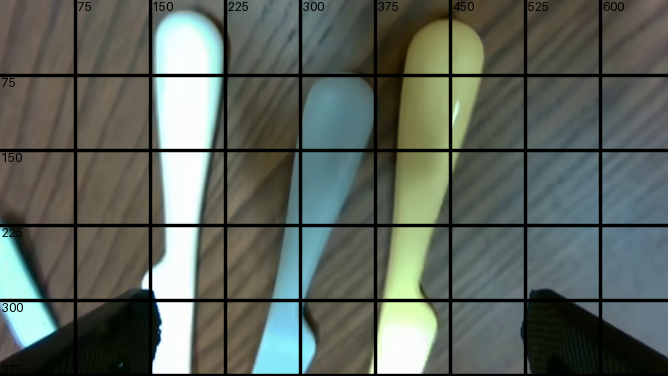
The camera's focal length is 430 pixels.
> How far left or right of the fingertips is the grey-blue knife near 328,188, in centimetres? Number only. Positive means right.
-0.2
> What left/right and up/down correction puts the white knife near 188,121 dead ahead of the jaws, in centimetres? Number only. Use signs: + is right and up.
-5.0, +2.3
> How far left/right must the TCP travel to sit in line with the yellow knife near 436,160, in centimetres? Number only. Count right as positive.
+3.2
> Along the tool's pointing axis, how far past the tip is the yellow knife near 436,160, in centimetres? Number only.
5.0
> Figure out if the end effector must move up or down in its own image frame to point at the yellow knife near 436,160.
up
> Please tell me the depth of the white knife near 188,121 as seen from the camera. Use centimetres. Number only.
14.3
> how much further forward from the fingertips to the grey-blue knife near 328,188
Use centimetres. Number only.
5.7
